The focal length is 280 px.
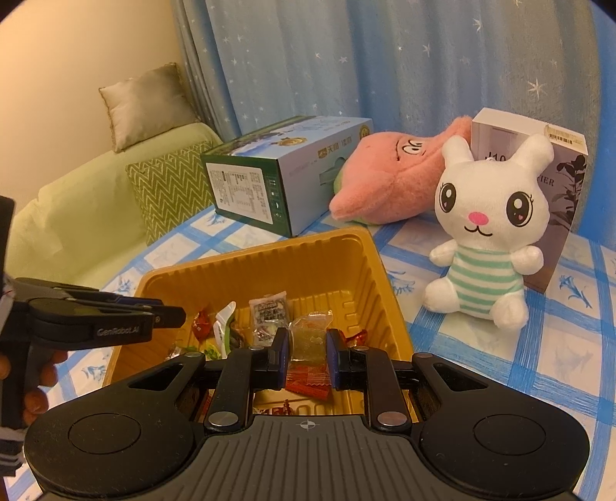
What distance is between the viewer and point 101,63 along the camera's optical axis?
925 millimetres

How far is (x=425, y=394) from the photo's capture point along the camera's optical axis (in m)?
0.07

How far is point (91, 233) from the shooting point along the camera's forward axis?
1.02 metres

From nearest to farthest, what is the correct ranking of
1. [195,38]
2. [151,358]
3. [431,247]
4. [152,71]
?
[151,358], [431,247], [195,38], [152,71]

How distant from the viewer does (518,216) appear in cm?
19.4

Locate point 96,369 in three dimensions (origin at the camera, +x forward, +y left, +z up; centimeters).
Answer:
(29.3, 28.4, -13.9)

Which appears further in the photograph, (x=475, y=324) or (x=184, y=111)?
(x=184, y=111)

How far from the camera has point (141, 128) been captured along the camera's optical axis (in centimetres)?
105.7

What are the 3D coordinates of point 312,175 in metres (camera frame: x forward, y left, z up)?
(0.420, -0.006, 0.138)

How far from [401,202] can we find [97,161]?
1.32m

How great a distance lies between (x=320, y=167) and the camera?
0.43 m

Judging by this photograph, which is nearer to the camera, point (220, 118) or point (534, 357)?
point (534, 357)

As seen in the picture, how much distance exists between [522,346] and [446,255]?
0.13 m

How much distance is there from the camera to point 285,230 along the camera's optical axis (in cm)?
43.3

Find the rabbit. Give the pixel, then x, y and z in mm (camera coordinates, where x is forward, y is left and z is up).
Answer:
(489,231), at (216, -159, 31)

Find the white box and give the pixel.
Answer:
(512,131)

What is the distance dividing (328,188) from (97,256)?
47.01 inches

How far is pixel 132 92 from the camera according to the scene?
1017mm

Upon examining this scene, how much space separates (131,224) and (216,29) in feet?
3.11
